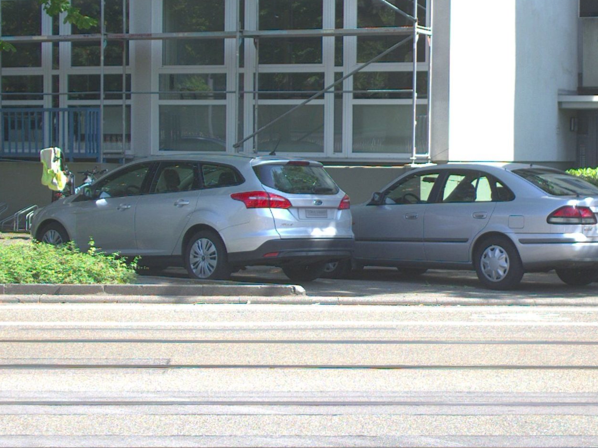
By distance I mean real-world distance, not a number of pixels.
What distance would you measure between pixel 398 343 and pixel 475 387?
2335mm

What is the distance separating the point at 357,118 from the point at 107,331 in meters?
13.9

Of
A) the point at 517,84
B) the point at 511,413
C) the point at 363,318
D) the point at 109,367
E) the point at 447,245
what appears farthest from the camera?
the point at 517,84

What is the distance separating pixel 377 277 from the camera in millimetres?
20541

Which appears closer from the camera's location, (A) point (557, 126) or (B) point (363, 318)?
(B) point (363, 318)

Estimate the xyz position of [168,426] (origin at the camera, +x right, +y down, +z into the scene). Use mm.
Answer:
(-721, 1117, 9070)

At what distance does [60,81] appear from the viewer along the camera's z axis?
1362 inches

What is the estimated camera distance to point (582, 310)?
16.2 metres

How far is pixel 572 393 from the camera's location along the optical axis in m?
10.3

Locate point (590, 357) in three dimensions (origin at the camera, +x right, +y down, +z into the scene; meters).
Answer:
(2.17, 0.99, 12.12)

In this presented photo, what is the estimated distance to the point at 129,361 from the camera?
1161 cm

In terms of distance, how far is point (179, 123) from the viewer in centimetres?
2862

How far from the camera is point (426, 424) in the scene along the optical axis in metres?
9.13

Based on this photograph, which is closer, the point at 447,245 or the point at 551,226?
the point at 551,226

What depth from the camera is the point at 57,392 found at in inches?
394

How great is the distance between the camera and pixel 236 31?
101 feet

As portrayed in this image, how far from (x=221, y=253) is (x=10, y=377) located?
741 cm

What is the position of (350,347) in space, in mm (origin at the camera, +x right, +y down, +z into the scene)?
(400, 940, 12510)

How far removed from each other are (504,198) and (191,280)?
4.14m

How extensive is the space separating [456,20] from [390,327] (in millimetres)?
12940

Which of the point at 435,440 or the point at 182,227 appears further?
the point at 182,227

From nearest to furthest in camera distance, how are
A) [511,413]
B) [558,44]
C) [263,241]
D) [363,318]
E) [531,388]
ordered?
1. [511,413]
2. [531,388]
3. [363,318]
4. [263,241]
5. [558,44]

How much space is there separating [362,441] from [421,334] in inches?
193
